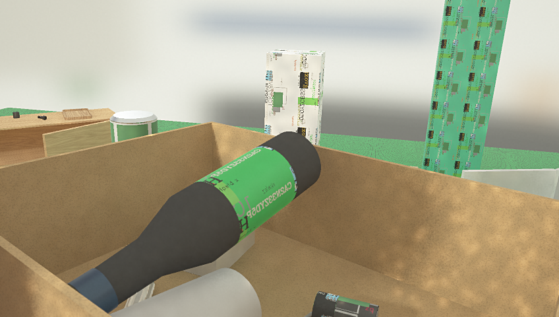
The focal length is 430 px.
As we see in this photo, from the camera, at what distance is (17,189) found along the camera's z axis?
375mm

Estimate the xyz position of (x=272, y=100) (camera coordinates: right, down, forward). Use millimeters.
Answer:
(-9, -71, 533)

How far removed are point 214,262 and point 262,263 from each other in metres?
0.060

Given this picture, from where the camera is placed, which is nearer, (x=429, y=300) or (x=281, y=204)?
(x=281, y=204)

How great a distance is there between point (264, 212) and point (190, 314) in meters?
0.109

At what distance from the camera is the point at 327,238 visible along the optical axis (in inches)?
18.65

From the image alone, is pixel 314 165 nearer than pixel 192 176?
Yes

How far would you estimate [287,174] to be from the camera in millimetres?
375

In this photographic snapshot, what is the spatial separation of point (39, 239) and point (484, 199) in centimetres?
39.6

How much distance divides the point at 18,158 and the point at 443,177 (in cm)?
190.2

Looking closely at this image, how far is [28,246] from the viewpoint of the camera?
392 millimetres

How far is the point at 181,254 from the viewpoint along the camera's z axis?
0.303 meters

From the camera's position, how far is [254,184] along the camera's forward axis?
1.146ft

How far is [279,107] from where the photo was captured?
534 mm

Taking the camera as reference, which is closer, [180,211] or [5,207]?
[180,211]

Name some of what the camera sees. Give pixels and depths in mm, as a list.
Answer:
- bottle [206, 218]: 312 mm

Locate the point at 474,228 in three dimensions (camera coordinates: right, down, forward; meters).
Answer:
(0.169, 0.061, 0.374)

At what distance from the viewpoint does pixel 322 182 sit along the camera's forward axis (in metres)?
0.462
